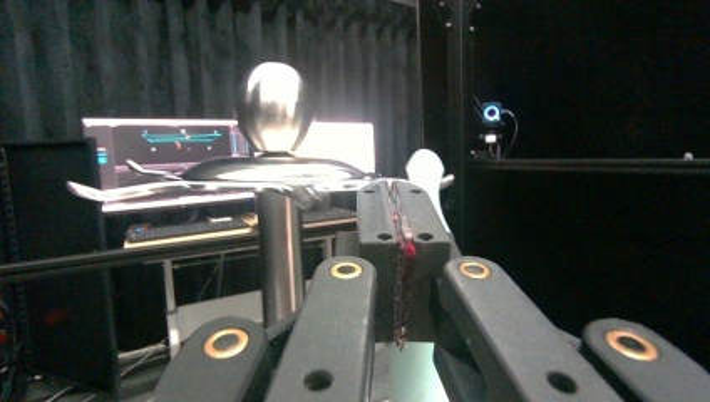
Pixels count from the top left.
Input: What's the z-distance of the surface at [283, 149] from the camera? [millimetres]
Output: Its depth is about 144 mm.
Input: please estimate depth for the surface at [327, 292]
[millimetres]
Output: Looks like 67 mm.
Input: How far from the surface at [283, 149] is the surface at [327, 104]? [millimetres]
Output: Approximately 2139 mm.
